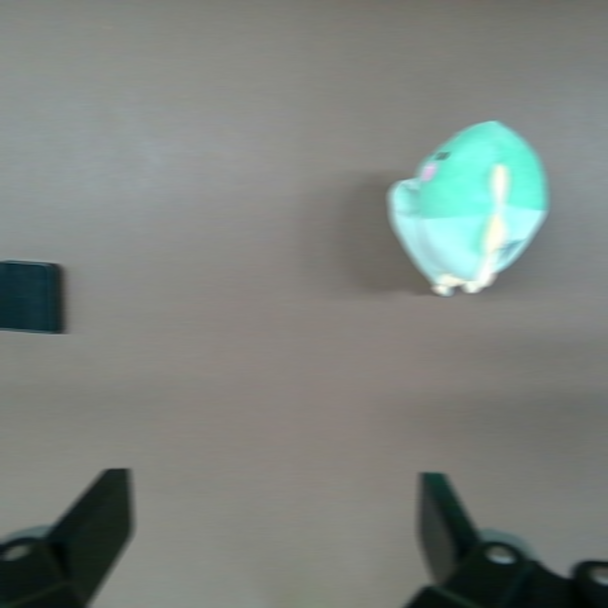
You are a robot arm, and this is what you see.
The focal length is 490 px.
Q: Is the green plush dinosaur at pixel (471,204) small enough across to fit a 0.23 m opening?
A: yes
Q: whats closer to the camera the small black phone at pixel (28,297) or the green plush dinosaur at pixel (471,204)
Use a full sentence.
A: Looking at the small black phone at pixel (28,297) and the green plush dinosaur at pixel (471,204), the camera sits closer to the green plush dinosaur.
